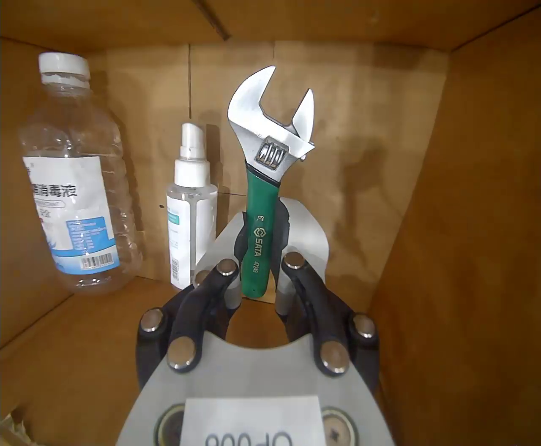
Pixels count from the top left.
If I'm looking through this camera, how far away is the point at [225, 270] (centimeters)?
8.2 cm or so.
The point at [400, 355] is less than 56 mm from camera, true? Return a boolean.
false
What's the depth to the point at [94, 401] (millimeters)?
About 114 mm.
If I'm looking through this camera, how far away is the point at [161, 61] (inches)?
Its depth is about 5.7 in.
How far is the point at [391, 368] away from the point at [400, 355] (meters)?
Somewhere around 0.016 m.
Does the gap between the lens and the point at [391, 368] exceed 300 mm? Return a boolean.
false
